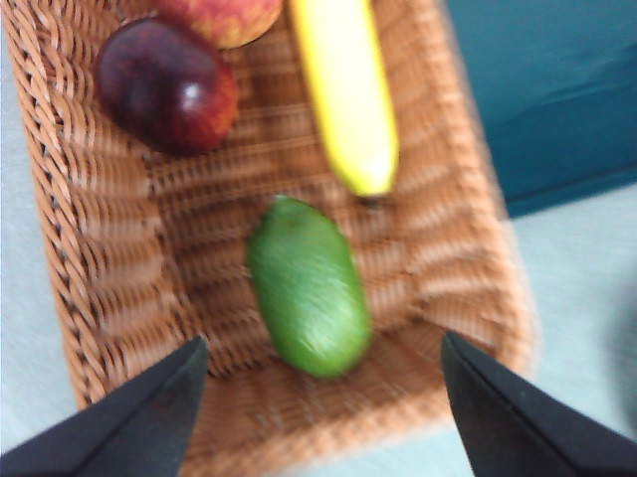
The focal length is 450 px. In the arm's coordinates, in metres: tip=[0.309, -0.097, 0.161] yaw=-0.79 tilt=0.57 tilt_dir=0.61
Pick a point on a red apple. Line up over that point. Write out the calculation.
Red apple: pixel (166, 88)
Where the gripper would land: (309, 342)
Gap right in the picture ≈ -0.063 m
Gap up in the picture ≈ 0.109 m
Picture right, in the arm's axes = (cos(yaw), sin(yaw)) = (cos(-0.79), sin(-0.79)) = (0.704, -0.710)
Picture up, in the arm's axes = (-sin(yaw), cos(yaw)) = (0.710, 0.704)
Move = gap right × picture right + gap up × picture up = -0.063 × (0.704, -0.710) + 0.109 × (0.710, 0.704) = (0.033, 0.121) m
New position = tip + move = (0.309, -0.097) + (0.033, 0.121) = (0.342, 0.024) m
Length of the move = √(0.033² + 0.121²) = 0.125 m
Lined up already (within 0.02 m)? 0.125 ≥ 0.02, so no
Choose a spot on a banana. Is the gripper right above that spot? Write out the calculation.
Banana: pixel (336, 39)
Where the gripper would land: (309, 342)
Gap right in the picture ≈ 0.014 m
Gap up in the picture ≈ 0.152 m
Picture right, in the arm's axes = (cos(yaw), sin(yaw)) = (cos(-0.79), sin(-0.79)) = (0.704, -0.710)
Picture up, in the arm's axes = (-sin(yaw), cos(yaw)) = (0.710, 0.704)
Move = gap right × picture right + gap up × picture up = 0.014 × (0.704, -0.710) + 0.152 × (0.710, 0.704) = (0.118, 0.097) m
New position = tip + move = (0.309, -0.097) + (0.118, 0.097) = (0.427, 0.000) m
Length of the move = √(0.118² + 0.097²) = 0.153 m
Lined up (within 0.02 m)? 0.153 ≥ 0.02, so no
